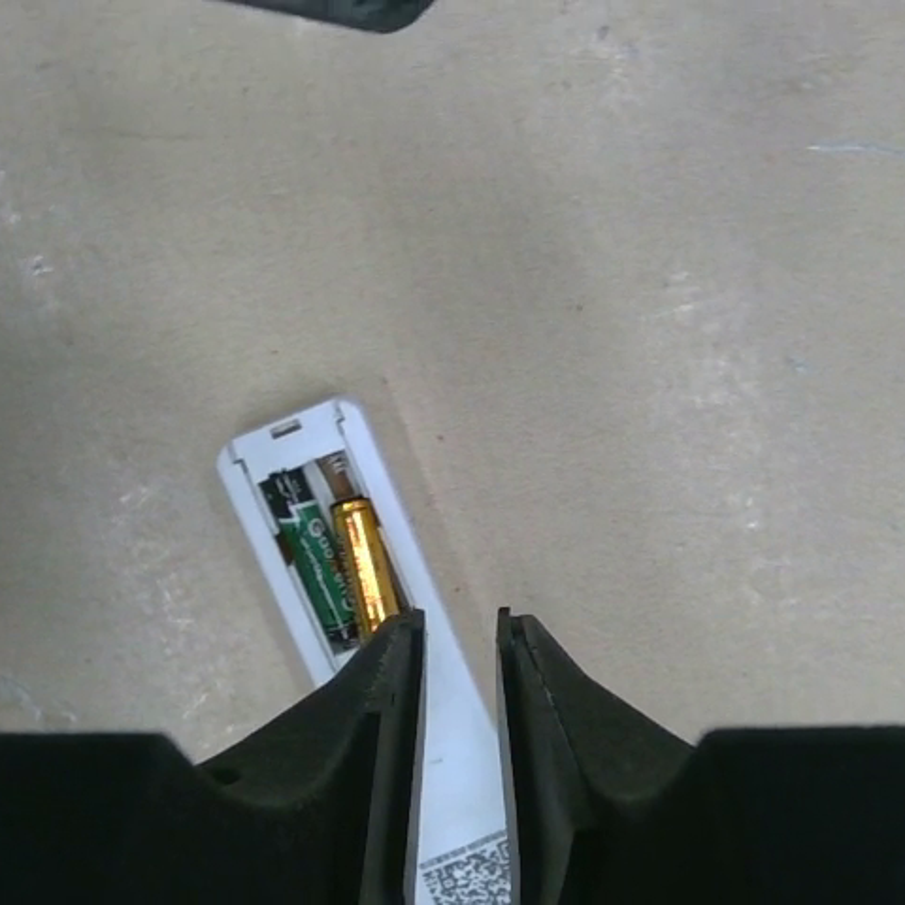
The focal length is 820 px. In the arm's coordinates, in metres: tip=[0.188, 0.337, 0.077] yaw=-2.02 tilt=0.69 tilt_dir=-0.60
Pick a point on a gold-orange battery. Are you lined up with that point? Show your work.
Gold-orange battery: at (366, 564)
Where the gripper would land if lowered straight down: (434, 532)
Error right in the image ≈ -0.017 m
Error up in the image ≈ -0.003 m
Image right, in the arm's axes = (cos(yaw), sin(yaw)) = (cos(-2.02), sin(-2.02)) = (-0.434, -0.901)
Image up, in the arm's axes = (-sin(yaw), cos(yaw)) = (0.901, -0.434)
Move = error right · image right + error up · image up = -0.017 · (-0.434, -0.901) + (-0.003) · (0.901, -0.434) = (0.005, 0.017) m
Target = tip + move = (0.188, 0.337) + (0.005, 0.017) = (0.193, 0.354) m
Distance to move = √(0.005² + 0.017²) = 0.018 m
Lined up (within 0.02 m)? 0.018 < 0.02, so yes
